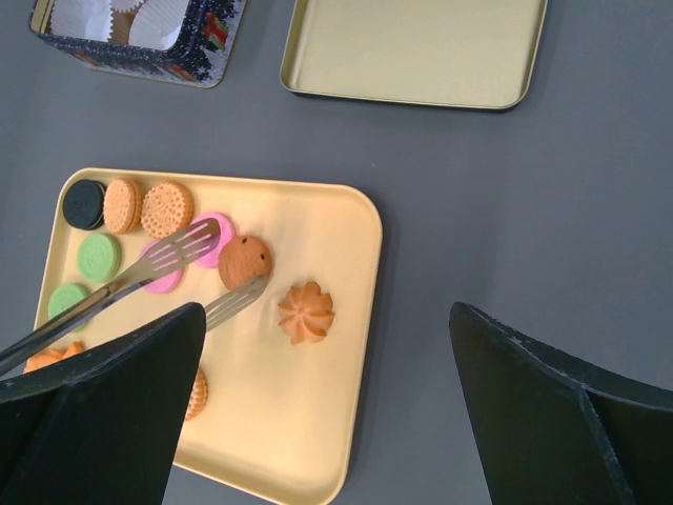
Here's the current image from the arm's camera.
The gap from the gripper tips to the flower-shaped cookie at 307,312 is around fourteen centimetres.
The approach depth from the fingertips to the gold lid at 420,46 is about twenty-two centimetres.
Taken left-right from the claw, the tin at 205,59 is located ten centimetres left.
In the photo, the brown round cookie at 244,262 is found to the left of the gripper.
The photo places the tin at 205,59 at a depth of thirty-two centimetres.
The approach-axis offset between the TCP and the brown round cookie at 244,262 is eleven centimetres.
